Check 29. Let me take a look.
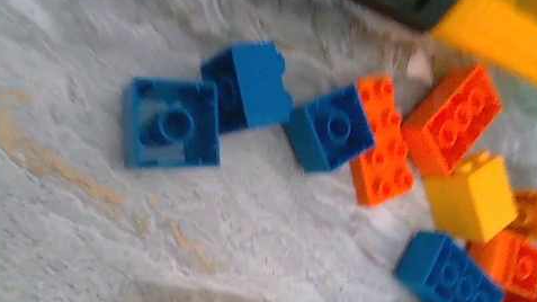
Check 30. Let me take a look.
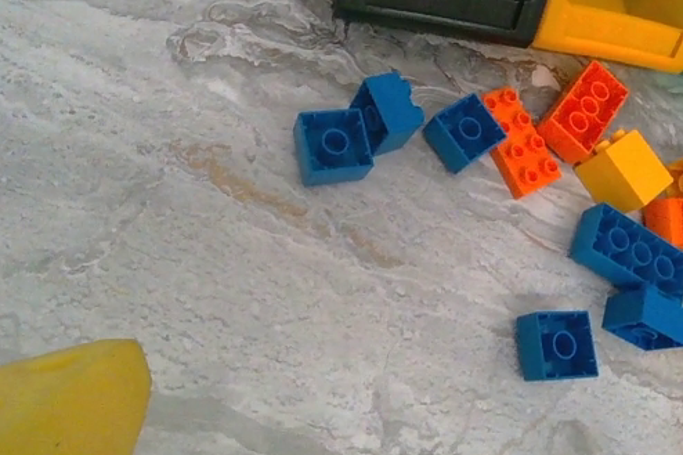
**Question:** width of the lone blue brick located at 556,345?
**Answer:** 3.7 centimetres

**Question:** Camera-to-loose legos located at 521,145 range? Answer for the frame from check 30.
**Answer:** 31.1 centimetres

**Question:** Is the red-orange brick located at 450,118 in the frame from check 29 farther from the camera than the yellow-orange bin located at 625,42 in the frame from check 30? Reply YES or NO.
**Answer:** NO

